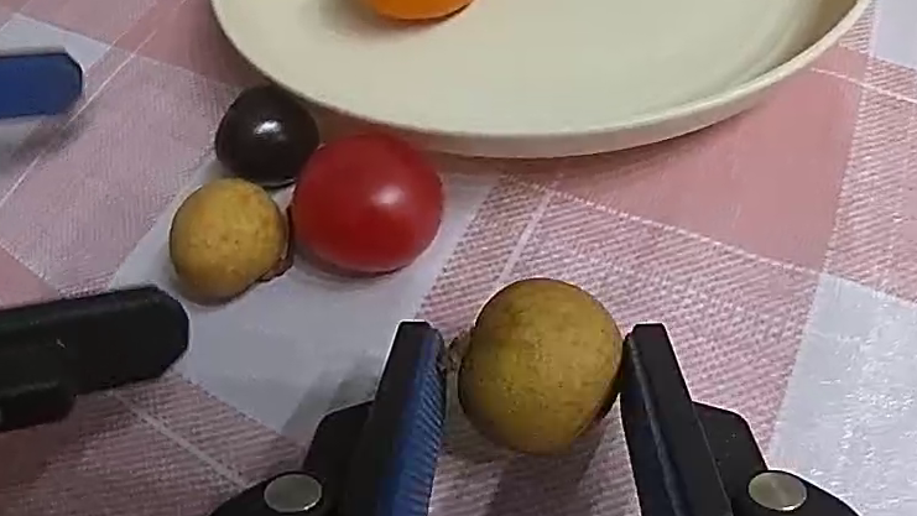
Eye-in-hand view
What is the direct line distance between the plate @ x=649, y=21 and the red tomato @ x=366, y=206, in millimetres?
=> 99 millimetres
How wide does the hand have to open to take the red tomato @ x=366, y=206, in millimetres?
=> 31 millimetres
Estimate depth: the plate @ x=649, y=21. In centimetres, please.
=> 20.6 centimetres
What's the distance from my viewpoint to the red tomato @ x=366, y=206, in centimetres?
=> 15.1 centimetres
